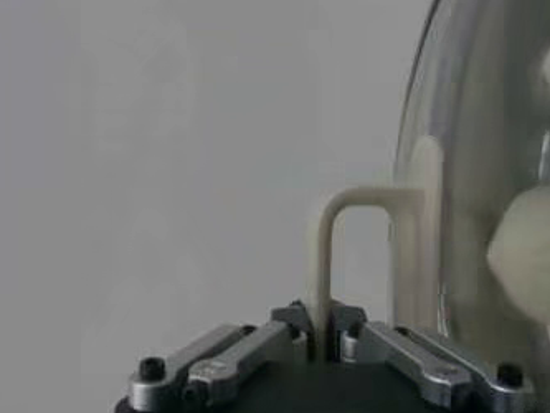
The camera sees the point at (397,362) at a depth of 7 inches.
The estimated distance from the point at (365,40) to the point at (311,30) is 2 inches.
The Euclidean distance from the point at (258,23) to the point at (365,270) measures 10 inches.
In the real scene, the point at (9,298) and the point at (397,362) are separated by 18 inches, point to point.
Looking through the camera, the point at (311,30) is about 20 inches away.
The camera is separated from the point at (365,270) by 20 inches.
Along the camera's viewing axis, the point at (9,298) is 20 inches out.
